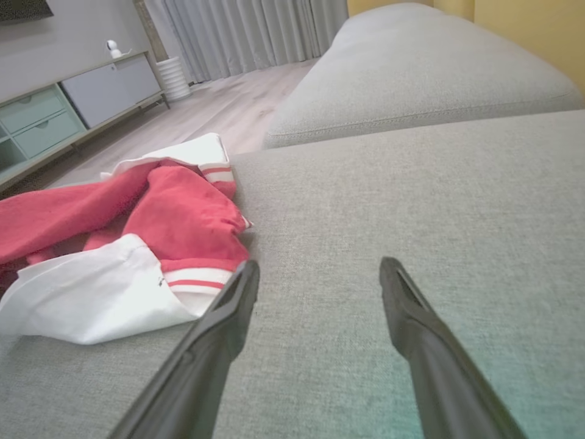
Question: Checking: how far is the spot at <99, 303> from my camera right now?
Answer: approximately 180 mm

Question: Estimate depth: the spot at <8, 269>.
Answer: approximately 230 mm

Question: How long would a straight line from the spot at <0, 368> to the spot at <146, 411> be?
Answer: approximately 215 mm

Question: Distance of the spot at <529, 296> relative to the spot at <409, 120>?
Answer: approximately 425 mm

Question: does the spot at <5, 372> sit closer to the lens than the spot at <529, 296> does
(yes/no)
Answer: no

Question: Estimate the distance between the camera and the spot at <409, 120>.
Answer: approximately 497 mm

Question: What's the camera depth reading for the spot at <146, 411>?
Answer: approximately 57 mm

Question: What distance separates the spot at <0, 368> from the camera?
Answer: approximately 190 mm

